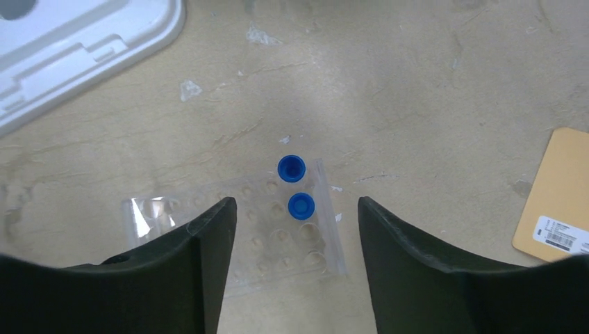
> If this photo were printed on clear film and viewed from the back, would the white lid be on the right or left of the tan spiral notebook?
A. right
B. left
A.
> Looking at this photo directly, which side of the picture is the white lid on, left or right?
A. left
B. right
A.
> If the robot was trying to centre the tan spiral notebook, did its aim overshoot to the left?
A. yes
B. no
A.
